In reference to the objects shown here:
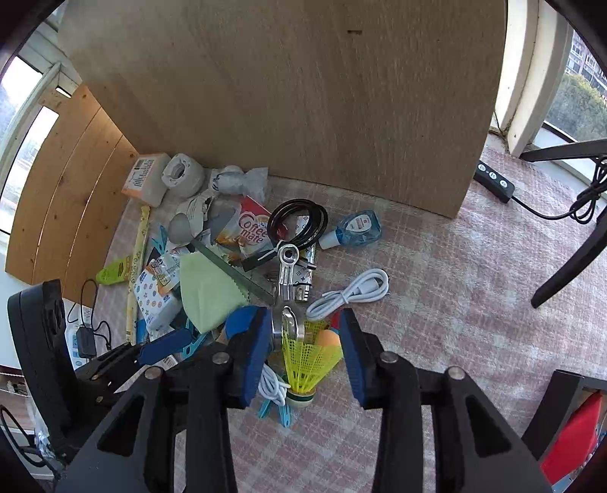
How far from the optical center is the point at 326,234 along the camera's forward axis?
0.673 ft

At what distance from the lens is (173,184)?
26.2 cm

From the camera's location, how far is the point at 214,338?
22.1cm

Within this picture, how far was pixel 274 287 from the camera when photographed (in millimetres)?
223

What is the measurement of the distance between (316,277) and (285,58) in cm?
18.1

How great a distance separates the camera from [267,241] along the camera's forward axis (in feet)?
0.761

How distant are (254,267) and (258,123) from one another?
5.23 inches

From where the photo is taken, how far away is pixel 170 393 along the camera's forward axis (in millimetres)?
62

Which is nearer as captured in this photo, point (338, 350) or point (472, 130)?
point (472, 130)

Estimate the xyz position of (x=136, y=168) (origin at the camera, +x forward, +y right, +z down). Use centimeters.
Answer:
(32.5, -30.7, -15.4)

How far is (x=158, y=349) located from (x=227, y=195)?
7.63 inches

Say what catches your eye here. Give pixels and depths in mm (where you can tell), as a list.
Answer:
- Coffee-mate sachet (252, 227): 239 mm
- yellow shuttlecock (303, 360): 155 mm
- black remote (493, 180): 161 mm
- chair leg (569, 261)
- metal clip (286, 296): 180 mm
- wooden panel (285, 94): 146 mm

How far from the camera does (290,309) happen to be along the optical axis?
17.3 cm

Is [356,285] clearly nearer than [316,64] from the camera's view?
No

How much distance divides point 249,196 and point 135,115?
24.7 cm

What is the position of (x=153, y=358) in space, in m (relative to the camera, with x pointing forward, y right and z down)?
(0.155, -0.130, 0.091)

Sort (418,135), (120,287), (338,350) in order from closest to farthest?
1. (418,135)
2. (338,350)
3. (120,287)

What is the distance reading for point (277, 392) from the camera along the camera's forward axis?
152 mm
